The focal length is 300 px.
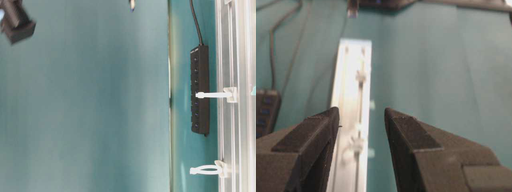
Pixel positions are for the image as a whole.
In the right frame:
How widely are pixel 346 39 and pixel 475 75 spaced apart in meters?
0.26

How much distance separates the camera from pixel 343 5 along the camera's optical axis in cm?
67.6

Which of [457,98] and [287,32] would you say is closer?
[457,98]

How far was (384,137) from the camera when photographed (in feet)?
1.55

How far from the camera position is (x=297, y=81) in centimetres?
52.2

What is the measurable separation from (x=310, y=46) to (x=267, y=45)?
0.270 feet

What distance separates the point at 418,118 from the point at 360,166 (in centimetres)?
14.2

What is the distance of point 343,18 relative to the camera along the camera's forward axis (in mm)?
646

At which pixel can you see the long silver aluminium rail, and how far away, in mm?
(350, 110), 480 mm

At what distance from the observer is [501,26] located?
2.313 ft

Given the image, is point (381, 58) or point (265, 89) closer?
point (265, 89)

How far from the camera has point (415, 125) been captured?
4.57 inches

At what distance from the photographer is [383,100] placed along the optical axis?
520 mm

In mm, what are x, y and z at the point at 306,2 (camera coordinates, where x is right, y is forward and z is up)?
(-176, 673, 212)

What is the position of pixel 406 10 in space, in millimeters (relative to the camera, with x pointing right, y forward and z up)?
(52, 694, 197)

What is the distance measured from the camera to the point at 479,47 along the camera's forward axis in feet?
2.11

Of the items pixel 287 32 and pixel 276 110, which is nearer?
pixel 276 110

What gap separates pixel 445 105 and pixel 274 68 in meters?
0.31
